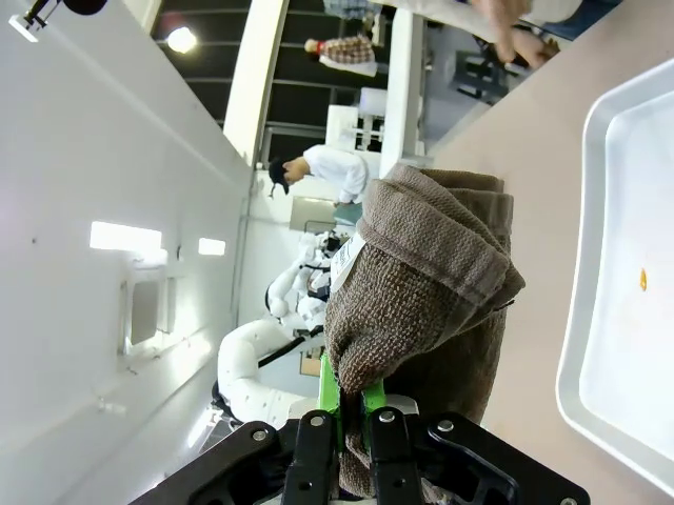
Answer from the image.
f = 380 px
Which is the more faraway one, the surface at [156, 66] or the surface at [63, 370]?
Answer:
The surface at [156, 66]
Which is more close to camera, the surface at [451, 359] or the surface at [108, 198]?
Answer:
The surface at [451, 359]
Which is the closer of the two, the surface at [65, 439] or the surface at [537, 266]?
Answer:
The surface at [537, 266]
